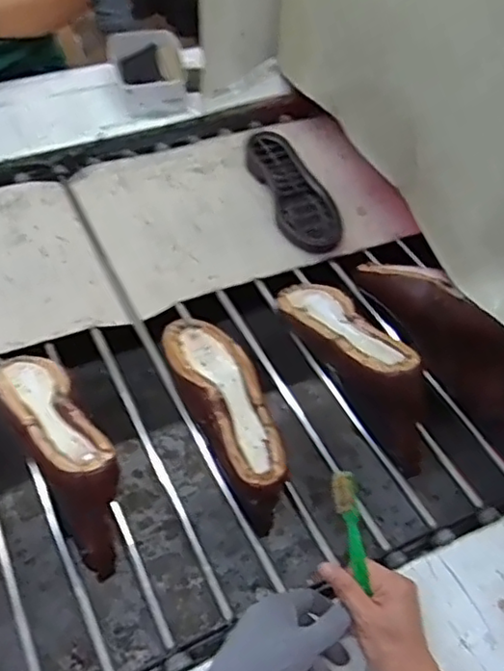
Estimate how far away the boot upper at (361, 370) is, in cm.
74.4
